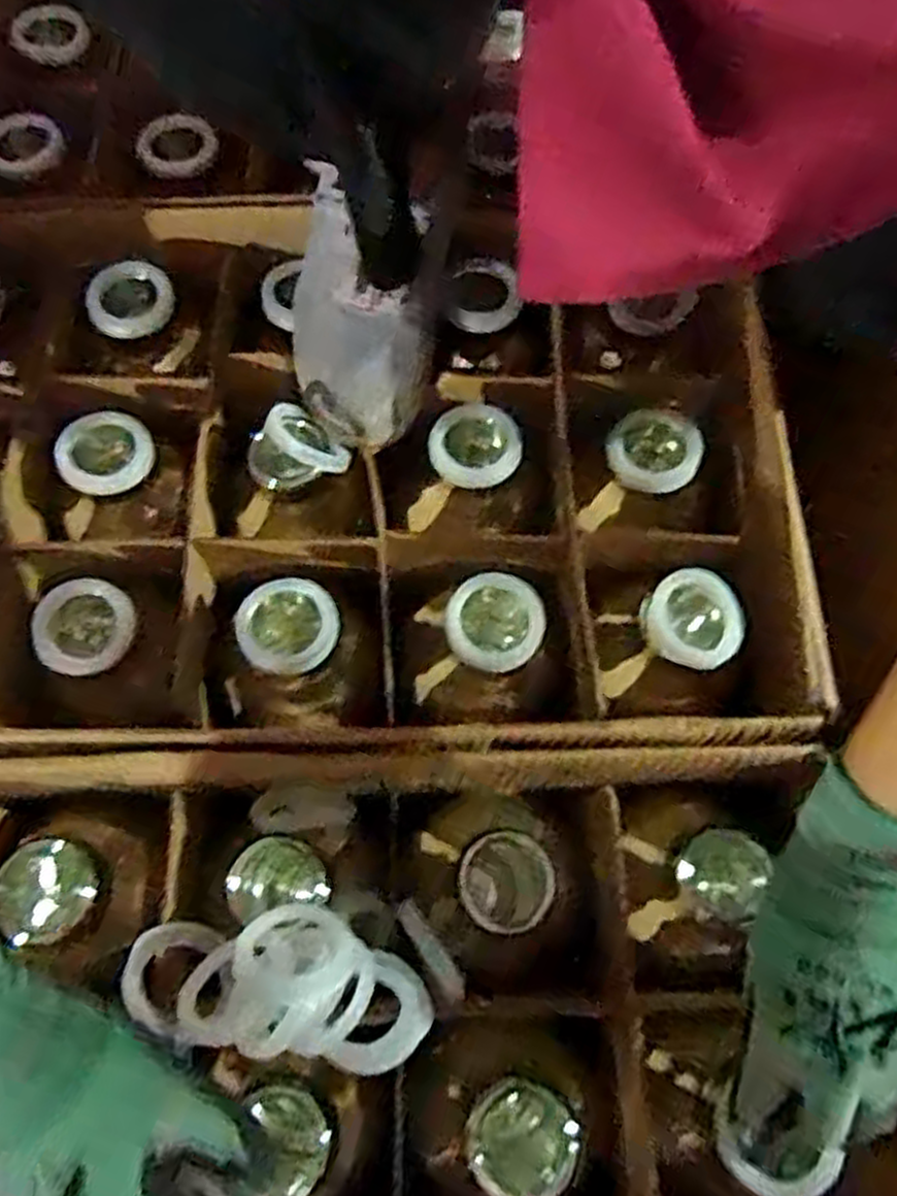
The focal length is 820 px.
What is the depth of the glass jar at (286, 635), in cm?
52.4
